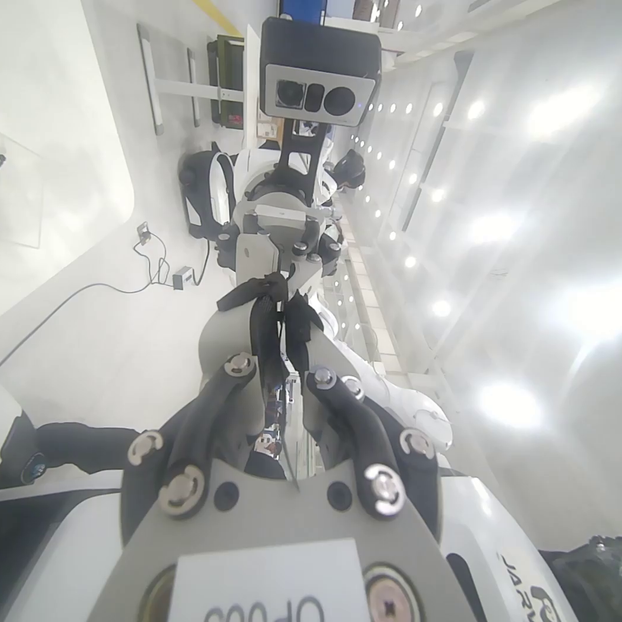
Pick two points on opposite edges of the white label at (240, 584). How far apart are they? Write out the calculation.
Physical size ≈ 3.3 cm
Opposite edges: (173, 587), (363, 579)
Apparent size = sqrt((363 - 173)^2 + (587 - 579)^2) = 190 px
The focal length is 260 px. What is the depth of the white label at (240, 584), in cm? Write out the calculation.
Distance from the camera = focal length * physical size / apparent size = 260 * 3.3 / 190 = 4.5 cm
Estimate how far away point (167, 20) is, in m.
1.662
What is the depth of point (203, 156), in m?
2.058
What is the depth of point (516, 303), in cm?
387.1
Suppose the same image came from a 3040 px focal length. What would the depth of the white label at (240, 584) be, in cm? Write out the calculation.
Distance from the camera = focal length * physical size / apparent size = 3040 * 3.3 / 190 = 52.8 cm
